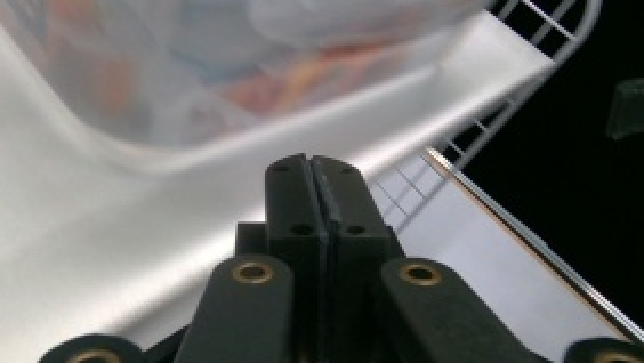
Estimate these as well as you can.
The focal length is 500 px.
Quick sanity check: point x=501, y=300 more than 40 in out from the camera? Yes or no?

No.

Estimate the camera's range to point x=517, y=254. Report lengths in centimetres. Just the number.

52

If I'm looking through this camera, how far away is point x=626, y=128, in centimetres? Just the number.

25

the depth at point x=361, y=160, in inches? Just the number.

7

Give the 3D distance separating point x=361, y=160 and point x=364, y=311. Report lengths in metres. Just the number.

0.10

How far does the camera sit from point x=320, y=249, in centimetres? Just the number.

8

